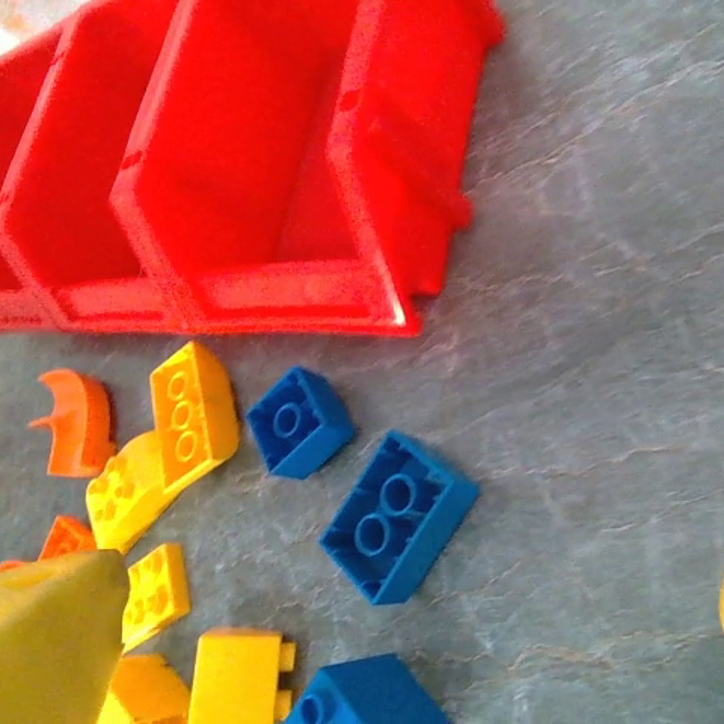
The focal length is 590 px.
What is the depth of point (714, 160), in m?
0.193
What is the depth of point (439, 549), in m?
0.198
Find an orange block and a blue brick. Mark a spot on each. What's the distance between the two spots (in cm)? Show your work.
Orange block: pixel (77, 421), depth: about 32.8 cm
Blue brick: pixel (409, 501), depth: about 20.3 cm
Gap in the image plane: about 19.0 cm
Depth gap = 32.8 - 20.3 = 12.5 cm
Total distance = sqrt(gap in the image plane^2 + depth gap^2) = sqrt(19.0^2 + 12.5^2) = 22.7 cm
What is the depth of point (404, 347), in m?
0.239
